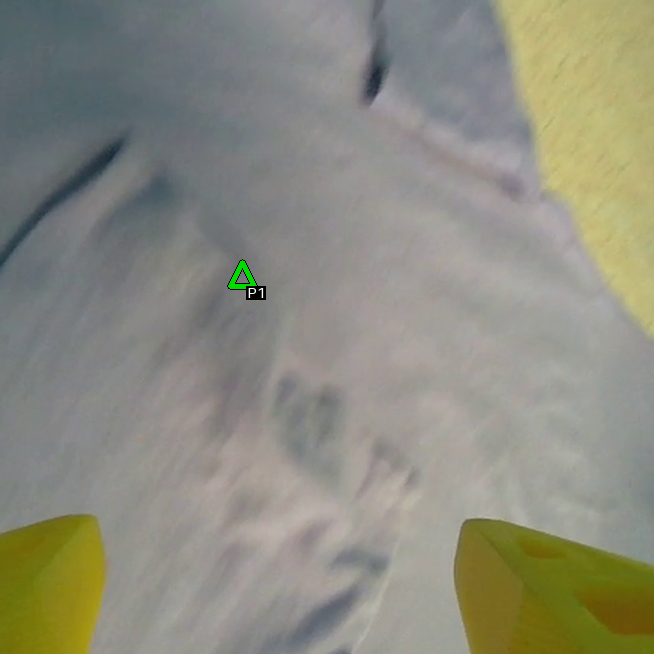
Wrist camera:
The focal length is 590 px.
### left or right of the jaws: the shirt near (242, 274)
left

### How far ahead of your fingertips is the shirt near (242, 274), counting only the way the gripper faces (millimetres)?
~121 mm

